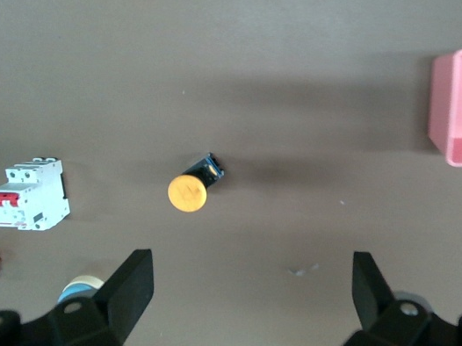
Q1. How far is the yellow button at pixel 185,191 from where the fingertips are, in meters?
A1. 0.192

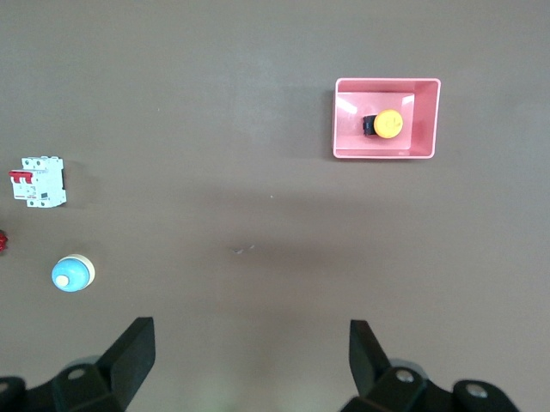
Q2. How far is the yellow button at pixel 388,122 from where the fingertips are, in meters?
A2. 0.380

